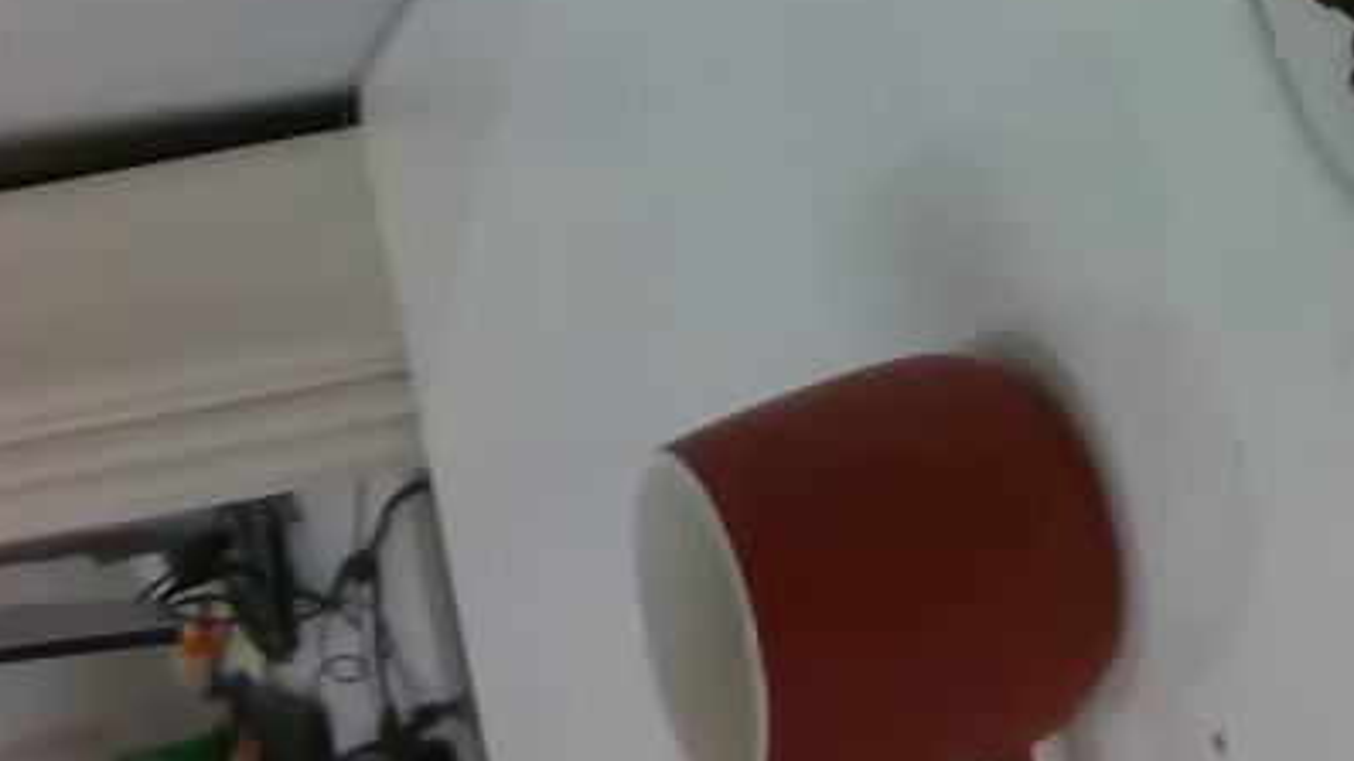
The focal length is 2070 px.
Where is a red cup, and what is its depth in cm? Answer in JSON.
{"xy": [878, 554], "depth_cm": 42.2}
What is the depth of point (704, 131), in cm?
63.2
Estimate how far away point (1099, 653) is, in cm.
45.1
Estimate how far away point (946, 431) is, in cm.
44.4
